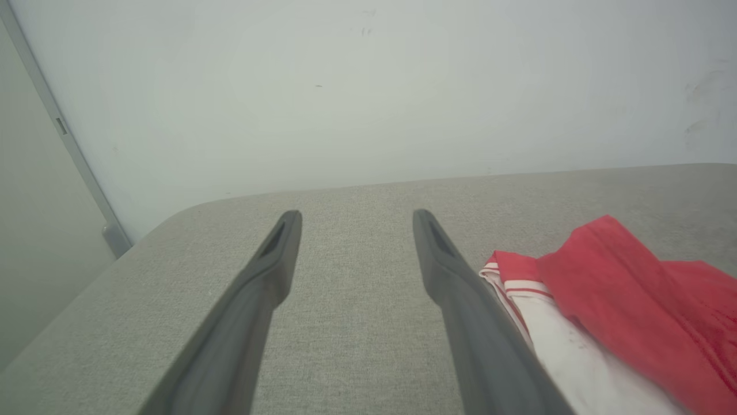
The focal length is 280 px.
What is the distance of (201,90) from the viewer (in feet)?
1.972

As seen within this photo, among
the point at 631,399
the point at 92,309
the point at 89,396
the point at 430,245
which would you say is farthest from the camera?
the point at 92,309

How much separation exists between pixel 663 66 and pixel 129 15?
1.116 meters

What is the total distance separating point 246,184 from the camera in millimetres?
702

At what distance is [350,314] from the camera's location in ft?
0.823

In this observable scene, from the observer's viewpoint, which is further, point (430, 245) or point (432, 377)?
point (432, 377)

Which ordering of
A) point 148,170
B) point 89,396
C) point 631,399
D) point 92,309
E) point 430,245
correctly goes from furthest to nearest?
1. point 148,170
2. point 92,309
3. point 89,396
4. point 631,399
5. point 430,245

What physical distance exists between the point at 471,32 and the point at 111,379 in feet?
2.327

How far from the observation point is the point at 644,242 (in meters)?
0.292

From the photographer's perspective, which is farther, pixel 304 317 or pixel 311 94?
pixel 311 94

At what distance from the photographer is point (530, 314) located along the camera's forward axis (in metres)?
0.216

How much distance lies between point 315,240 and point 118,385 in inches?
8.66

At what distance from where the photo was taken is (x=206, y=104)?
61.4 centimetres

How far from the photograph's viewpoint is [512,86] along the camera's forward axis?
584 mm

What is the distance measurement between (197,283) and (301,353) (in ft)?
0.534

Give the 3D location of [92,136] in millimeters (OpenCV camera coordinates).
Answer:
(-679, -150, 656)

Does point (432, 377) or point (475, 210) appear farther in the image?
point (475, 210)

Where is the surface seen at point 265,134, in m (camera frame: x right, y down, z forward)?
(-0.237, -0.146, 0.642)

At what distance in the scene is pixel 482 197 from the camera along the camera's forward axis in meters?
0.416

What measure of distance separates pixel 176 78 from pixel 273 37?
236mm

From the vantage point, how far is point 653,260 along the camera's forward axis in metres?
0.174

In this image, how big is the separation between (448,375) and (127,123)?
0.822 metres

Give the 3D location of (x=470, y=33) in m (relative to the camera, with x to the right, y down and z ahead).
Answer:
(0.200, -0.323, 0.542)
